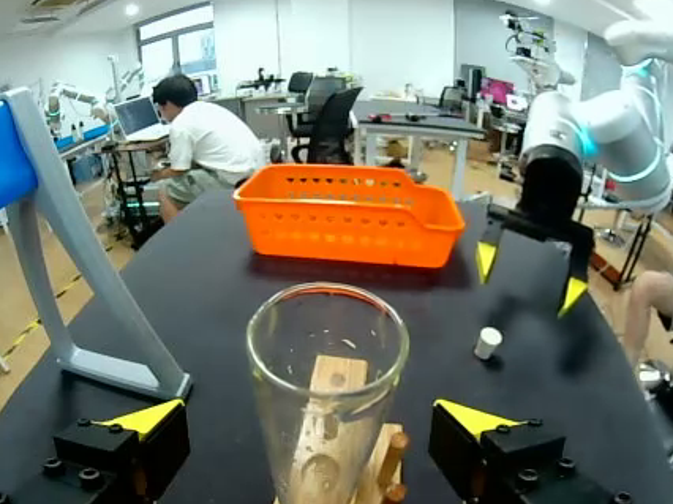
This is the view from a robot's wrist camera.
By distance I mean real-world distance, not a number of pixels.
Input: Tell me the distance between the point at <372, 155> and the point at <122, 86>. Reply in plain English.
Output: I get 258.2 centimeters.
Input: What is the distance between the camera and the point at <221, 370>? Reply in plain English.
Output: 27.9 centimeters.
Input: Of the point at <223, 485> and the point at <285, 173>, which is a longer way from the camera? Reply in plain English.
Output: The point at <285, 173> is the more distant one.
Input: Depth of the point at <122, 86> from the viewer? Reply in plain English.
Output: The point at <122, 86> sits about 246.4 centimeters away.
